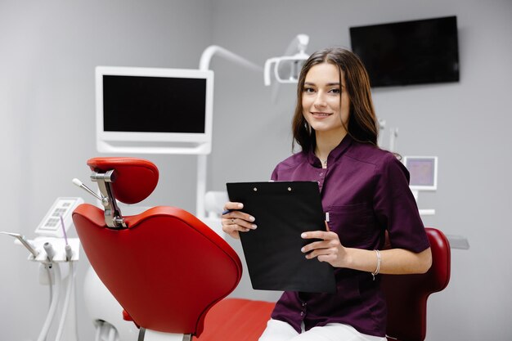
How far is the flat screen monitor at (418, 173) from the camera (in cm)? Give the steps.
Edge pixels: (403, 163), (437, 163)
Real size ≈ 18.9 cm
Size in pixels = 437 - 403 = 34 px
Focal length ≈ 460 px
Depth = focal length × real size / size in pixels = 460 × 18.9 / 34 = 255.7 cm
